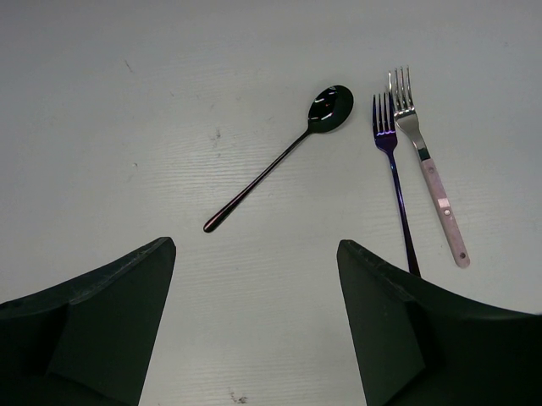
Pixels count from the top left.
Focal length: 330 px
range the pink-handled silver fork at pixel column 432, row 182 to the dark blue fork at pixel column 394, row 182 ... 3.7 cm
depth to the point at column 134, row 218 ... 35.1 cm
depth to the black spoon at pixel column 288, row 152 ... 35.2 cm
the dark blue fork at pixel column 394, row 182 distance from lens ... 34.6 cm
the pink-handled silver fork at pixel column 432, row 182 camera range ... 33.7 cm
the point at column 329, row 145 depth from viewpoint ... 35.2 cm
